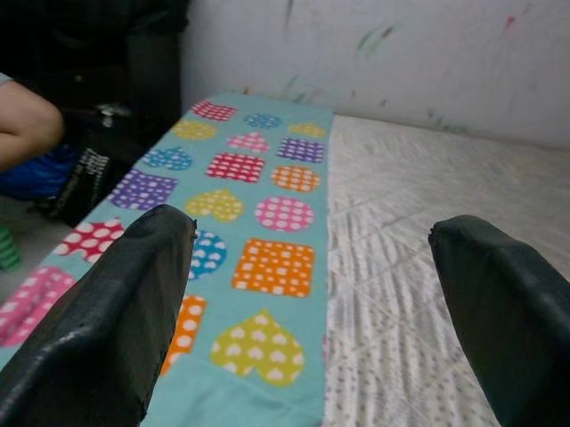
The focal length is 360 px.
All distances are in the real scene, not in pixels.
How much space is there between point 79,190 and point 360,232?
37.41 inches

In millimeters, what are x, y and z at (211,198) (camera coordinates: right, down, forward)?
(-165, -26, 826)

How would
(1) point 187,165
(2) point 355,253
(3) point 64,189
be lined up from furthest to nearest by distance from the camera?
(3) point 64,189 > (1) point 187,165 > (2) point 355,253

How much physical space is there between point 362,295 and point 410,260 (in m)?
0.16

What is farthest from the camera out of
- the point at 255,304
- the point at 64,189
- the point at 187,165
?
the point at 64,189

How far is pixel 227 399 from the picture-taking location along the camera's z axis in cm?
44.9

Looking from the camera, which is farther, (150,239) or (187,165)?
(187,165)

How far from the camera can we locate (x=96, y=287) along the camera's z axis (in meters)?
0.06

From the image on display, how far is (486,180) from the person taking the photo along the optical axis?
1079 mm

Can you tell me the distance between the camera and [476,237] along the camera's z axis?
0.273ft

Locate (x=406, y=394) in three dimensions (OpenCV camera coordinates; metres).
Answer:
(0.163, 0.246, 0.487)

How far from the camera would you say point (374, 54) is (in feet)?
4.32

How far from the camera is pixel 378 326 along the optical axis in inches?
22.70

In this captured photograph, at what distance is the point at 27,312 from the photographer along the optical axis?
20.50 inches

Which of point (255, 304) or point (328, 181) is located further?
point (328, 181)

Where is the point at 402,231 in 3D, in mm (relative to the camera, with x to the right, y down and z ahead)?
(258, 47, 803)

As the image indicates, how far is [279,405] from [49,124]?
891 mm

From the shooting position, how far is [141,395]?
72 millimetres

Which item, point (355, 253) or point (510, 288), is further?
point (355, 253)

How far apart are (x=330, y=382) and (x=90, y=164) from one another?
1055mm

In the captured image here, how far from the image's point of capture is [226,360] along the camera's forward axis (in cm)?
49.6

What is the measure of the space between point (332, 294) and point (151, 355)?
57.2 cm

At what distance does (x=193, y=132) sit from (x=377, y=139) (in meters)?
0.61
